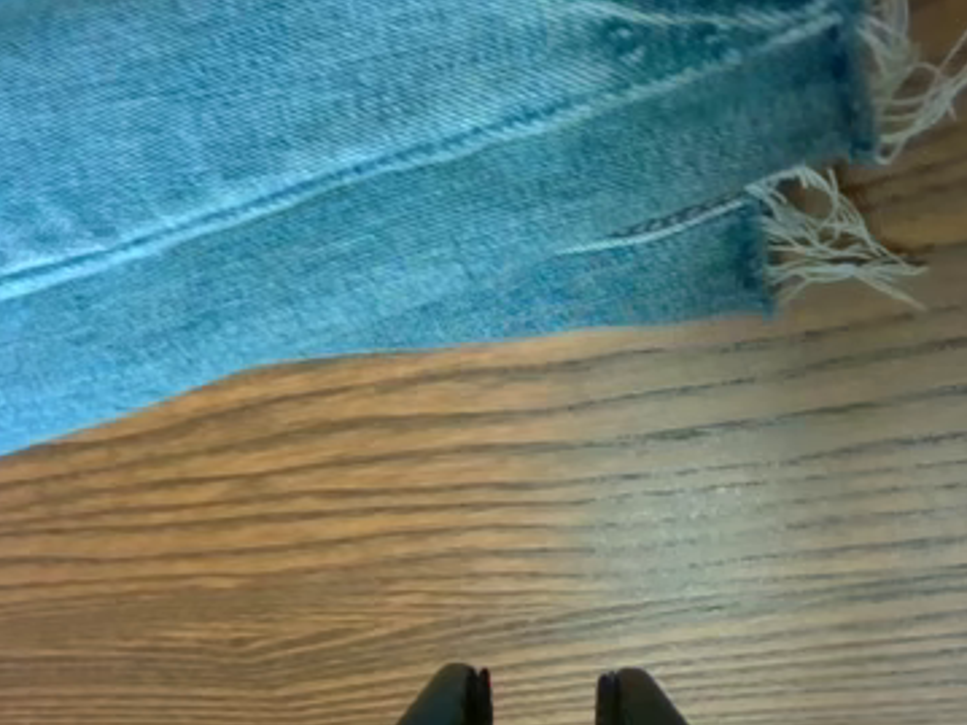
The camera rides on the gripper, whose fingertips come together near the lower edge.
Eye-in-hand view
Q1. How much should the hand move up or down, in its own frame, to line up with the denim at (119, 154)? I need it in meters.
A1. up: 0.043 m

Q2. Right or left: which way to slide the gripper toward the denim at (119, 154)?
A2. left

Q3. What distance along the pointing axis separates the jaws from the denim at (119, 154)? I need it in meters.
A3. approximately 0.101 m

